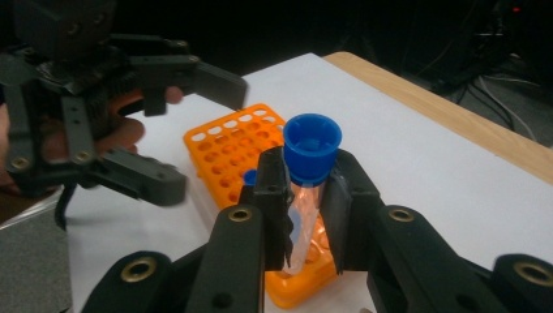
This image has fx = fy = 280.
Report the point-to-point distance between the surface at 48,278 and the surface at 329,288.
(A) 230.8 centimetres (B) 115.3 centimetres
(B)
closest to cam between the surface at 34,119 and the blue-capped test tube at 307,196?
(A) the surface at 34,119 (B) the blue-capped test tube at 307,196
(B)
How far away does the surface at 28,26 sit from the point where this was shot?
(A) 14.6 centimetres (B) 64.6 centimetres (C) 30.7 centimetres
(A)
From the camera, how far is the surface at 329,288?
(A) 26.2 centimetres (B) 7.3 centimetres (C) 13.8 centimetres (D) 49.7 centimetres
(A)
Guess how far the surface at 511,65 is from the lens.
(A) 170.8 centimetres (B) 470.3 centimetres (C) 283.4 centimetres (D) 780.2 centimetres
(A)
